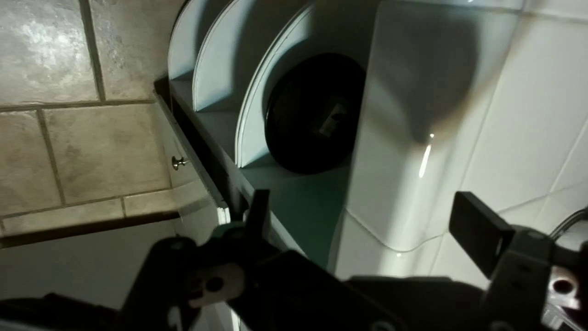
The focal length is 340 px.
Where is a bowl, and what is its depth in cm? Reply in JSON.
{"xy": [317, 115], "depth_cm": 50.4}
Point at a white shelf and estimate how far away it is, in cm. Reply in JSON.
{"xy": [252, 138], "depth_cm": 50.3}
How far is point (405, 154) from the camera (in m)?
0.207
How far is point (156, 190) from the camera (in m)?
1.103
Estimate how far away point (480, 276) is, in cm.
32.4
